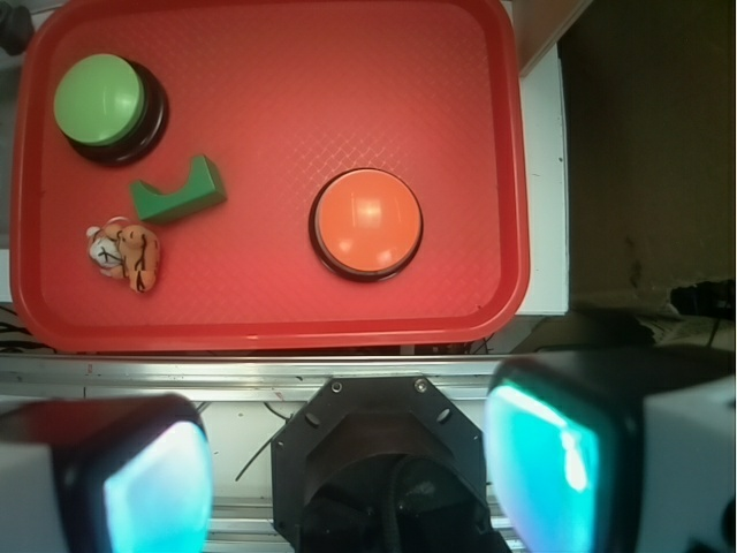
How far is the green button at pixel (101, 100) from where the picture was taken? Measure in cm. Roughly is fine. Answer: Close to 25 cm.
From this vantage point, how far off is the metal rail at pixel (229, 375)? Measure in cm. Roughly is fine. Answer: 28 cm or so.
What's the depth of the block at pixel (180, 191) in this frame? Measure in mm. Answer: About 260 mm.
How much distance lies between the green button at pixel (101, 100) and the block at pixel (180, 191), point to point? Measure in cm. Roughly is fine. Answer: Somewhere around 9 cm.
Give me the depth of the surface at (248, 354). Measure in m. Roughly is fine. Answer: Somewhere near 0.28 m.
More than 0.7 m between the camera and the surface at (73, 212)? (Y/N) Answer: N
